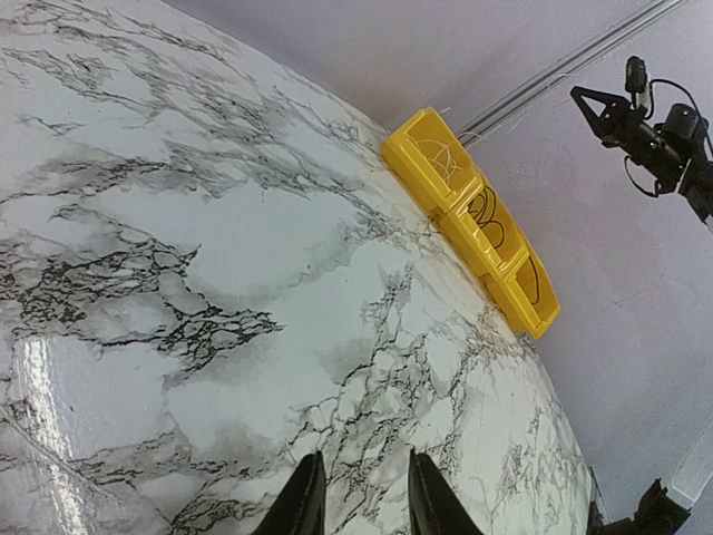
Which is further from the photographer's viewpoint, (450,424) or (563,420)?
(563,420)

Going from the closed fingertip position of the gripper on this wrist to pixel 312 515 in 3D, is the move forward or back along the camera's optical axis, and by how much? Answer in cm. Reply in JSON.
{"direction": "back", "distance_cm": 1.8}

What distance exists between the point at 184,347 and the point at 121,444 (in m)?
0.049

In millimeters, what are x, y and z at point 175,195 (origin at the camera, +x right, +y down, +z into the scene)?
(-96, -40, 173)

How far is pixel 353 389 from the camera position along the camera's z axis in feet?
0.669

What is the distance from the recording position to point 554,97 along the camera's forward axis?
64.8 cm

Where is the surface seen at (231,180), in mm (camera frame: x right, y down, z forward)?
(-81, -58, 214)

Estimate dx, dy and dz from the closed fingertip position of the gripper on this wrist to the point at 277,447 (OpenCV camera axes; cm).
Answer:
(-3.8, 2.0, 5.3)

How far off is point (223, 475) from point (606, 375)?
0.699 m

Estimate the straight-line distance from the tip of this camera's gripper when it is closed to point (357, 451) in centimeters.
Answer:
9.4

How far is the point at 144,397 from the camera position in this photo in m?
0.114

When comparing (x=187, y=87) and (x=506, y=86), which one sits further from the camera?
(x=506, y=86)

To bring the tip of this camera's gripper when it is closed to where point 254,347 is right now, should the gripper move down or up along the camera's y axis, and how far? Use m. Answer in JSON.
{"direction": "up", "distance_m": 0.020}

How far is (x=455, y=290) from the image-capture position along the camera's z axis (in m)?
0.422

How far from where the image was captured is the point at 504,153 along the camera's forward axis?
2.334 feet

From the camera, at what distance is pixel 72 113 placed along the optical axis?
5.43 inches

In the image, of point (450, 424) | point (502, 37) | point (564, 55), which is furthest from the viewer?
point (564, 55)

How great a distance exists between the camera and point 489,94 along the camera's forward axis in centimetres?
65.3

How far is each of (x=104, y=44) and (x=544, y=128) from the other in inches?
29.14

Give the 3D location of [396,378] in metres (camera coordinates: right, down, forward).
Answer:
(0.021, 0.068, 0.240)

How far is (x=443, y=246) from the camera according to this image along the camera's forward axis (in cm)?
47.0

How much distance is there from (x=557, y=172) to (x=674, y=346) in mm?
403

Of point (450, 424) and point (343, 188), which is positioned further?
point (343, 188)

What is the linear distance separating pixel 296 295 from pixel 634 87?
0.536 m

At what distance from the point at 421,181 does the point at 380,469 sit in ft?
1.164

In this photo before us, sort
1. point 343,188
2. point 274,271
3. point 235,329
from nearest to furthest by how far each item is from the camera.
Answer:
1. point 235,329
2. point 274,271
3. point 343,188

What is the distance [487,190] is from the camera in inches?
23.26
